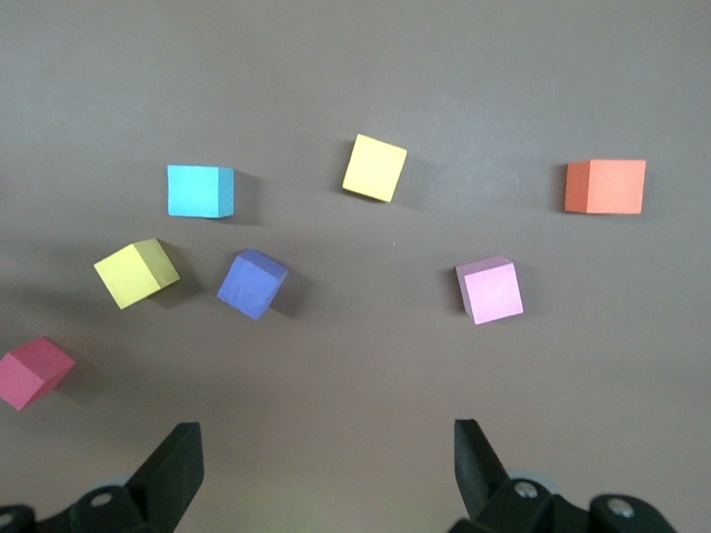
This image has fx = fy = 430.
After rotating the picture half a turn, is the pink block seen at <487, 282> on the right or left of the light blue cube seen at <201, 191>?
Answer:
left
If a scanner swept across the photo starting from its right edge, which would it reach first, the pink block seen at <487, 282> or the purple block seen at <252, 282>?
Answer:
the pink block
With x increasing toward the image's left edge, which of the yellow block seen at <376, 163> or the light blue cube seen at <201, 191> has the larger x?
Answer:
the light blue cube
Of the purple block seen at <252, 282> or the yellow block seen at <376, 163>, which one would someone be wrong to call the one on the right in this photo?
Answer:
the purple block
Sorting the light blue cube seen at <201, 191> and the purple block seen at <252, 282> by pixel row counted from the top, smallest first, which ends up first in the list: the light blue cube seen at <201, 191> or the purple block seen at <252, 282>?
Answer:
the light blue cube
